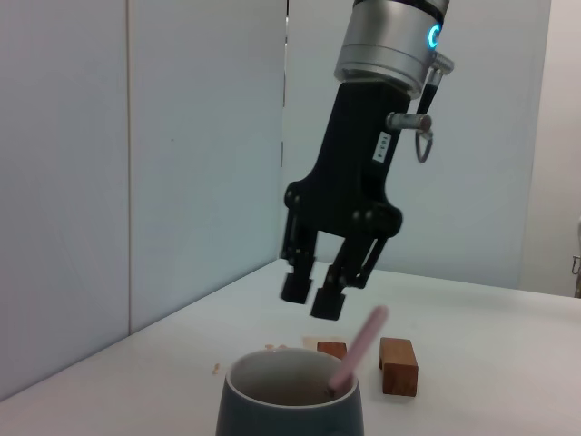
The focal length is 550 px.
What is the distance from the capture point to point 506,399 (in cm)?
49.8

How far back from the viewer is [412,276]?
2.956 feet

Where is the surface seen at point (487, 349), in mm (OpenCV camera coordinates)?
(222, 141, 610)

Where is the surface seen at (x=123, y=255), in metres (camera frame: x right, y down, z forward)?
(-0.174, 0.038, 0.600)

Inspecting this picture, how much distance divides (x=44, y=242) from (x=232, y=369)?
25.3cm

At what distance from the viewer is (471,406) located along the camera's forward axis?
1.586 feet

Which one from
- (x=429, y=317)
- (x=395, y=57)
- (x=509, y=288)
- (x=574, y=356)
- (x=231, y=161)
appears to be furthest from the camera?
(x=509, y=288)

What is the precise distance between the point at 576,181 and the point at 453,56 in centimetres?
173.3

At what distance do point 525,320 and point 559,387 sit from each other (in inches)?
7.62

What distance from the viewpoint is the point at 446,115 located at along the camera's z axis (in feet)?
2.920

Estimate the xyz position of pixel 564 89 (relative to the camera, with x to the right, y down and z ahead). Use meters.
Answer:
(1.144, -0.536, 2.286)

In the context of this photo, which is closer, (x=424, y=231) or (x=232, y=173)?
(x=232, y=173)

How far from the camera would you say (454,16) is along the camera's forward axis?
864mm

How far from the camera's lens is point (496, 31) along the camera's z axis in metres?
0.849

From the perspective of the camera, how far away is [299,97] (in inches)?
37.81

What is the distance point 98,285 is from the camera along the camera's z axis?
56.7cm

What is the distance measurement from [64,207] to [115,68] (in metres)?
0.151

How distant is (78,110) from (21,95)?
64mm

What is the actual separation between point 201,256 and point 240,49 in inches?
11.90

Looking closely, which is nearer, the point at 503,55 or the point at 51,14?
the point at 51,14

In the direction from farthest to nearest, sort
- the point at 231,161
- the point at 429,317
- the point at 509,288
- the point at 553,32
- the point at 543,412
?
the point at 553,32 > the point at 509,288 > the point at 231,161 > the point at 429,317 > the point at 543,412

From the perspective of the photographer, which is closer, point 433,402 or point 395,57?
point 395,57

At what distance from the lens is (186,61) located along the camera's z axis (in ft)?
2.207
